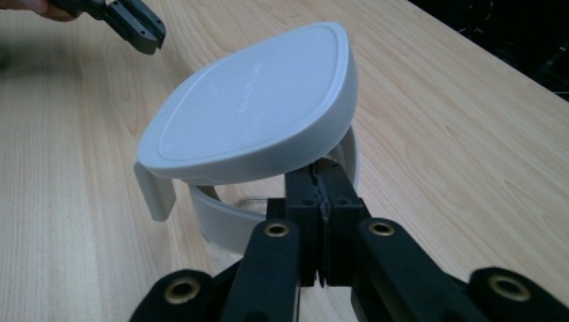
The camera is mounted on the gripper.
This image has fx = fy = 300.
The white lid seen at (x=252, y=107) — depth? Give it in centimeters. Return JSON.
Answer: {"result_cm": 9.8}
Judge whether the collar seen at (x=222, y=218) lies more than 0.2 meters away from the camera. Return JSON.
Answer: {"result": false}
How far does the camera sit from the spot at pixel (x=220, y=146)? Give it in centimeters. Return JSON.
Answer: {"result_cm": 9.0}
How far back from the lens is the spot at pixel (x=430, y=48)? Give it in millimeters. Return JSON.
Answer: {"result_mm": 414}
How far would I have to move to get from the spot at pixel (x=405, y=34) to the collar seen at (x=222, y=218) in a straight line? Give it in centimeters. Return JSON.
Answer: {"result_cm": 44.1}
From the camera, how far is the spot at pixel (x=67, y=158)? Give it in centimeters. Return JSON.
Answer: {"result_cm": 24.4}
